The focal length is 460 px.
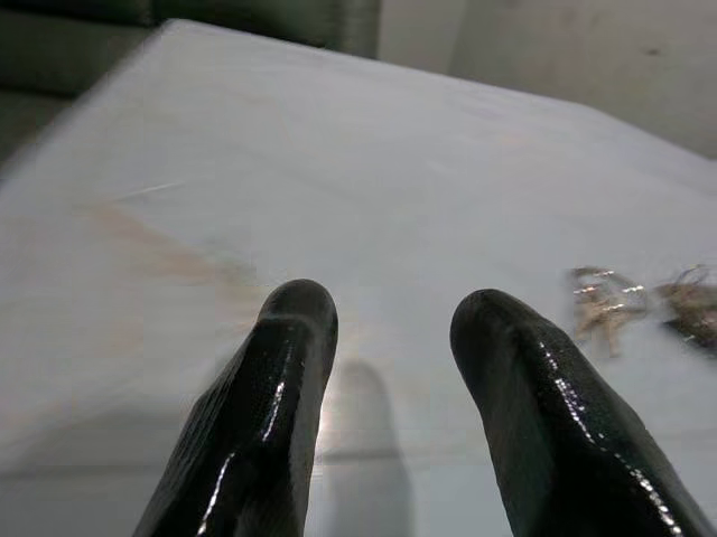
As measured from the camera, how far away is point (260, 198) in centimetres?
26.2

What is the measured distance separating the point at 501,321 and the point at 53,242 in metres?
0.19

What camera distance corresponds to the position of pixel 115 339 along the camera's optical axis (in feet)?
0.50

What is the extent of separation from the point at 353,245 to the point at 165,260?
92mm

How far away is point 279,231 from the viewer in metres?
0.24

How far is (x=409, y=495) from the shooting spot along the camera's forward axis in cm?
13.0

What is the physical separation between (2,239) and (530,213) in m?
0.31

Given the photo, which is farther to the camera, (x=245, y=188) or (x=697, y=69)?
(x=697, y=69)

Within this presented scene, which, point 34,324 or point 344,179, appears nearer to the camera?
point 34,324

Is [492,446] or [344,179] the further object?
[344,179]

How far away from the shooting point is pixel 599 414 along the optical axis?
0.06m

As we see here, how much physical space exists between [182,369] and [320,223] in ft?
0.41

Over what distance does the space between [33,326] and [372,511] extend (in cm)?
12.4

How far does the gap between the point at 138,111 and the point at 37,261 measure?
0.20 metres

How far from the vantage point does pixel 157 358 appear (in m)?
0.15

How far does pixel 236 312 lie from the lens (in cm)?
17.9

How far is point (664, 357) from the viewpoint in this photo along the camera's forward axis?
216mm

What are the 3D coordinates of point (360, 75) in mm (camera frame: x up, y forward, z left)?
(288, 690, 5)

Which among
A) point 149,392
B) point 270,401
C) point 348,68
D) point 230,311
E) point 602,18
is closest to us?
point 270,401

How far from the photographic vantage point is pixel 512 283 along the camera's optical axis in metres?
0.24

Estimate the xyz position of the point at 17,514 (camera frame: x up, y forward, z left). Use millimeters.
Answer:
(-57, 105, 80)

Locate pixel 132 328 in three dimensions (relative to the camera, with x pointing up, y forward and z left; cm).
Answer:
(-2.2, 15.9, 8.1)

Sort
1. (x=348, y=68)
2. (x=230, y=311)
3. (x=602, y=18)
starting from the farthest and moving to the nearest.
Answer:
(x=602, y=18), (x=348, y=68), (x=230, y=311)
